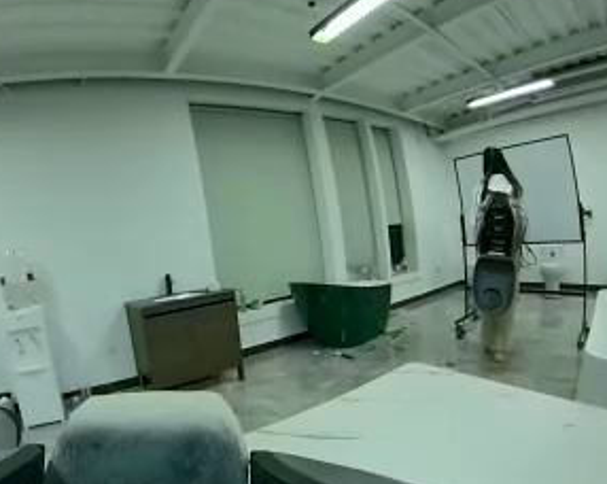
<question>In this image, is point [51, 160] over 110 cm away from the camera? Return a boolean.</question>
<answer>true</answer>
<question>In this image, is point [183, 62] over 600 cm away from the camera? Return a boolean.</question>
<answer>false</answer>
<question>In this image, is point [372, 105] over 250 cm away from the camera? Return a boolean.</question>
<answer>true</answer>
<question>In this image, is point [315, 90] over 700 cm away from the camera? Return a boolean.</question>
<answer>false</answer>
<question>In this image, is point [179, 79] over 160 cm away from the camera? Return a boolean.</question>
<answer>true</answer>
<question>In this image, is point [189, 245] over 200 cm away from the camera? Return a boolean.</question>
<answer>true</answer>
